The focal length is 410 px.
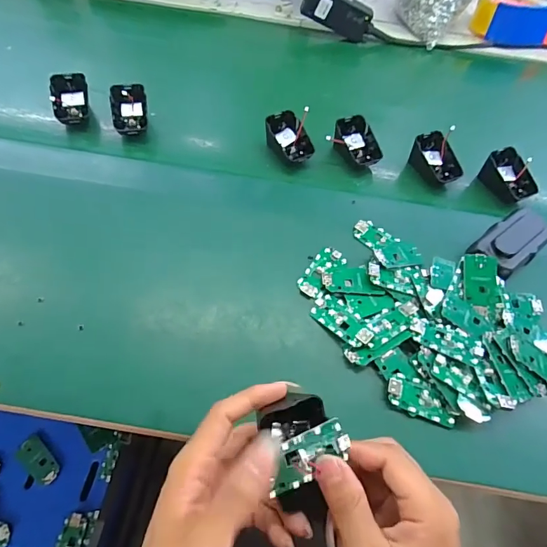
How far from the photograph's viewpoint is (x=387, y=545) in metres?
0.231

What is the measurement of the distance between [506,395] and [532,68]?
2.250ft

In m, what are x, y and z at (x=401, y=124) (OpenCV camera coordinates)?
(0.259, -0.304, 0.822)

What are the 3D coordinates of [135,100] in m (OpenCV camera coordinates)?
(-0.178, -0.224, 0.515)

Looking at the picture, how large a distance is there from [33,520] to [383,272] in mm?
497

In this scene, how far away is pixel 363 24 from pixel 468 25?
24.8cm

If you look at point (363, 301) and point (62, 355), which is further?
point (363, 301)

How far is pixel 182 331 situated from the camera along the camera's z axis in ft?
1.255

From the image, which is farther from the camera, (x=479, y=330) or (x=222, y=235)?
(x=222, y=235)

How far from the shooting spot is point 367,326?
1.286ft

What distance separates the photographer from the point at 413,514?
235 millimetres

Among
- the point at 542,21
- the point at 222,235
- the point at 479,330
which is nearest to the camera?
the point at 479,330

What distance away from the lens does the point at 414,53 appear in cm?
73.3

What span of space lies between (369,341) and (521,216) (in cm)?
25.4

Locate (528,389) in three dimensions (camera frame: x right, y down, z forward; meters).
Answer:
(0.228, 0.104, 0.370)

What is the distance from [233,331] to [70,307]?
15.8cm

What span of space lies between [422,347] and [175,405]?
22.7cm

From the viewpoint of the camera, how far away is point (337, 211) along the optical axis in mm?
471

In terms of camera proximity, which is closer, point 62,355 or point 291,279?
point 62,355

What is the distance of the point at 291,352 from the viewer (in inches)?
14.86

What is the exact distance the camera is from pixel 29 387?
34.7 cm

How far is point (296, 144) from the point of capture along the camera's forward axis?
0.517m

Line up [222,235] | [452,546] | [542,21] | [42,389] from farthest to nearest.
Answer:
[542,21]
[222,235]
[42,389]
[452,546]
